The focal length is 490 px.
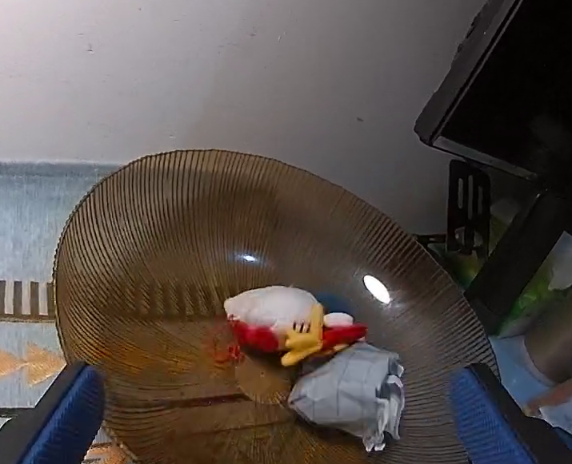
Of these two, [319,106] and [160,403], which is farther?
[319,106]

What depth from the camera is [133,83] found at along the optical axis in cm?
29.8

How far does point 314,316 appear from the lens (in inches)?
10.96

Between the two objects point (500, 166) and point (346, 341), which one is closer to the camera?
point (346, 341)

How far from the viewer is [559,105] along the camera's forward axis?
0.946 ft

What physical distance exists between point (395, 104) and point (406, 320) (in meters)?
0.179

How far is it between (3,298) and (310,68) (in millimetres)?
258

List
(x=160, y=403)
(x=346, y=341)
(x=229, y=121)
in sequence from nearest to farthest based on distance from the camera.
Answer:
(x=160, y=403)
(x=346, y=341)
(x=229, y=121)

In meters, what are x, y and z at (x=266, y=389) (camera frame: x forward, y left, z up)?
(0.294, 0.012, -0.098)

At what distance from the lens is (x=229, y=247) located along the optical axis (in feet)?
1.175

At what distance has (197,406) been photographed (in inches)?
10.30

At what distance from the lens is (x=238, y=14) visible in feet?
0.959

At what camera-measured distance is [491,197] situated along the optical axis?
0.475 m

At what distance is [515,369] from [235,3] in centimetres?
41.0

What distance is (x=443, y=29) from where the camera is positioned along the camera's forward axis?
357mm

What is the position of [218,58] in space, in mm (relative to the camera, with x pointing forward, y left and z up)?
(310, 44, 115)

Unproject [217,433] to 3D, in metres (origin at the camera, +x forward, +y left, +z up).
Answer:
(0.254, 0.038, -0.111)

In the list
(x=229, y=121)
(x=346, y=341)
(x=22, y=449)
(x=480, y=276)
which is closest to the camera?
(x=22, y=449)

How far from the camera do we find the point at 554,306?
0.454m

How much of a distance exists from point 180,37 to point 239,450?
24.9 cm

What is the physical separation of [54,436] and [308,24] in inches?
11.88

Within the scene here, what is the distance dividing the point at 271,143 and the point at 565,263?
0.332 meters

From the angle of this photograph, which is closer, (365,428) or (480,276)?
(365,428)
